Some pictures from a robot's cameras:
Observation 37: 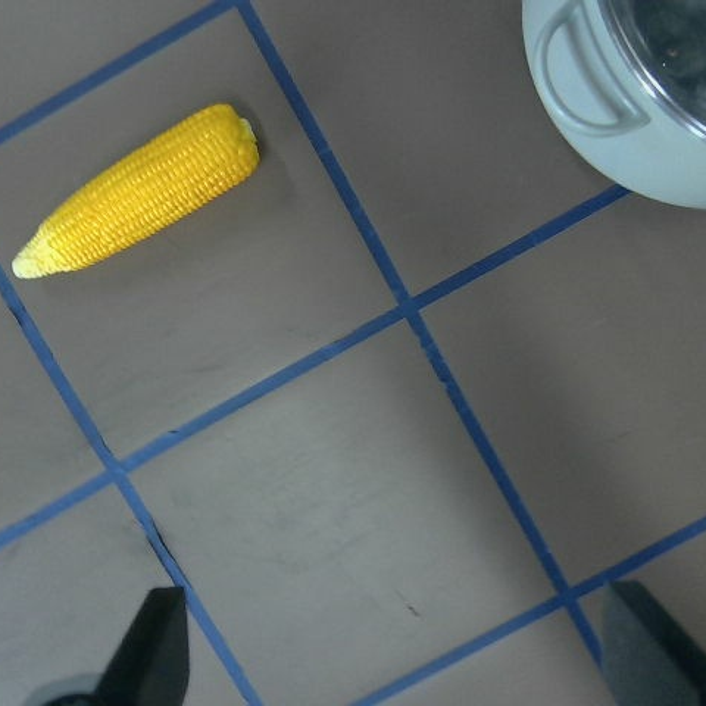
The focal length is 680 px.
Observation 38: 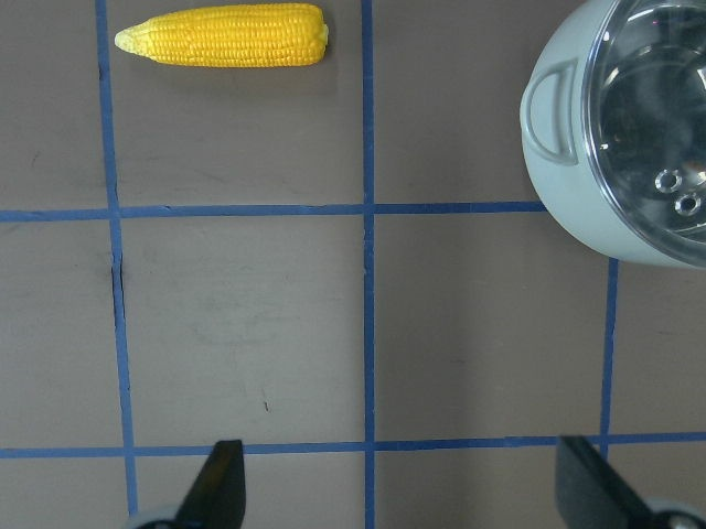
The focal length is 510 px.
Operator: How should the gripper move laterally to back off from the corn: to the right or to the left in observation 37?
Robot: right
